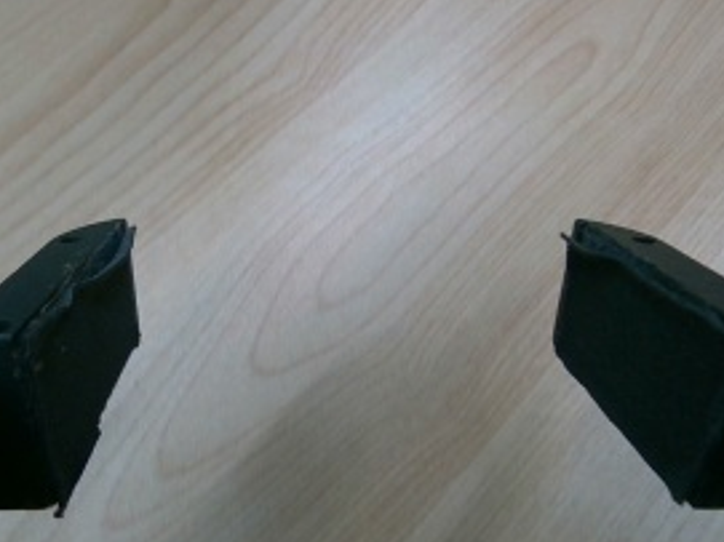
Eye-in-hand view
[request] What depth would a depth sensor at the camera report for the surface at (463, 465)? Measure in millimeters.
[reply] 118mm.
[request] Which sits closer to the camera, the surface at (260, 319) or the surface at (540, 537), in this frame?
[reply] The surface at (540, 537).
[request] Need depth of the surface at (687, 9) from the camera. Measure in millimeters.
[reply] 168mm.
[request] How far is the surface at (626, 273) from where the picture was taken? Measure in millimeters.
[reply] 87mm.
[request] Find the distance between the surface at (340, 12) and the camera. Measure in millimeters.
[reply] 180mm.
